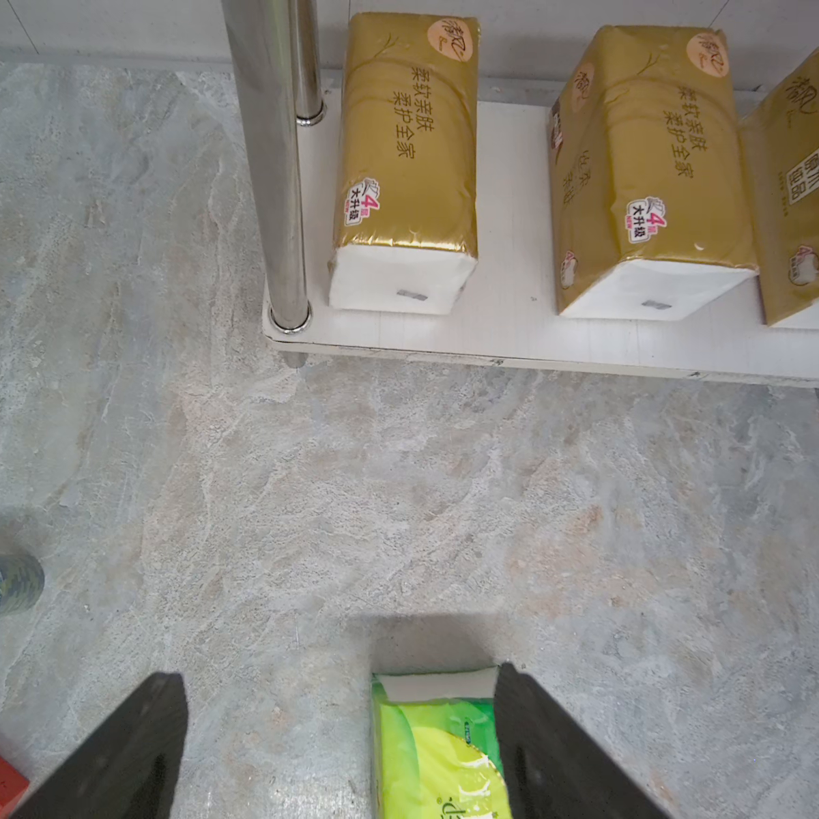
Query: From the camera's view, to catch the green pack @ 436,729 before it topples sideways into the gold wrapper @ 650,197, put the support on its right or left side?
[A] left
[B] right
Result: [B]
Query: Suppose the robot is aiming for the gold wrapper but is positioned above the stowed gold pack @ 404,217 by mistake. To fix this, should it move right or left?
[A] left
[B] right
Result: [B]
